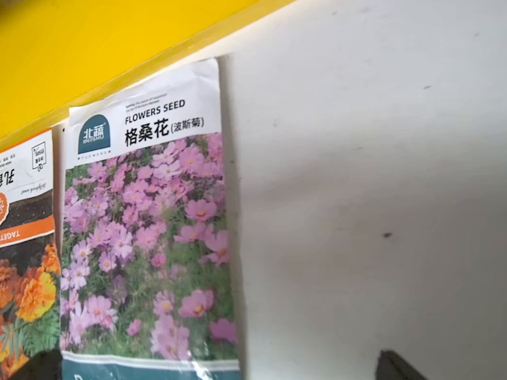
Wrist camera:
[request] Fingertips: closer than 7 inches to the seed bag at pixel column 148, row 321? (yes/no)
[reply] yes
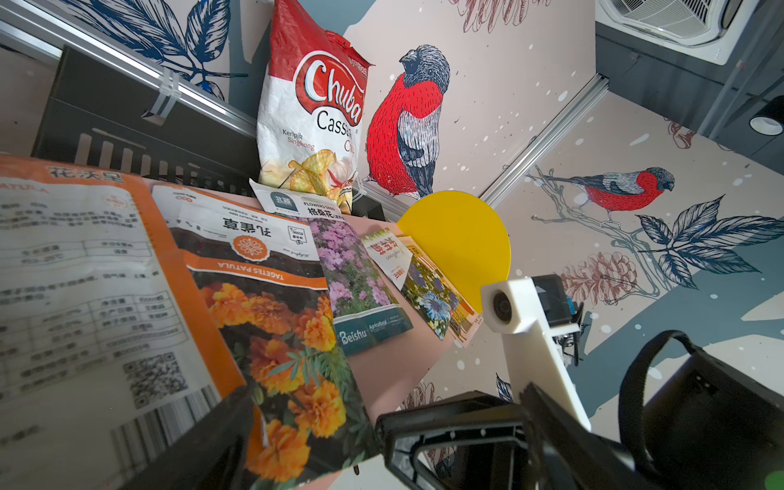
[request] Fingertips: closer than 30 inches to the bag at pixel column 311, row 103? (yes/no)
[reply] yes
